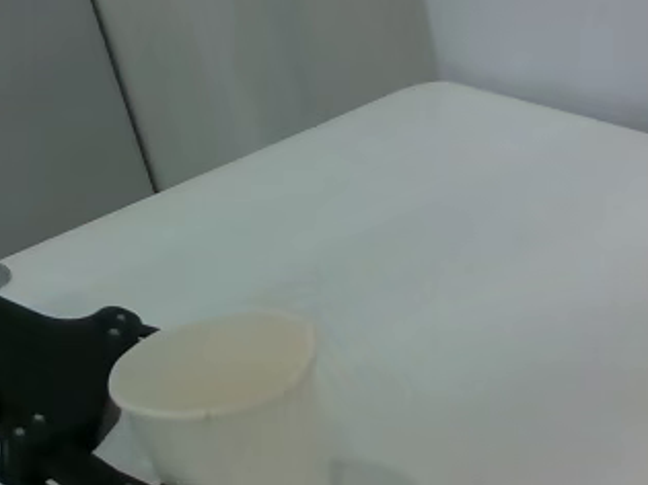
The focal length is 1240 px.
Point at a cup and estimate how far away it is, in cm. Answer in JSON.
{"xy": [229, 407], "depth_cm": 40.9}
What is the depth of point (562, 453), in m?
0.47
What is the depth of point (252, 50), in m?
1.25
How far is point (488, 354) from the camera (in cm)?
54.5
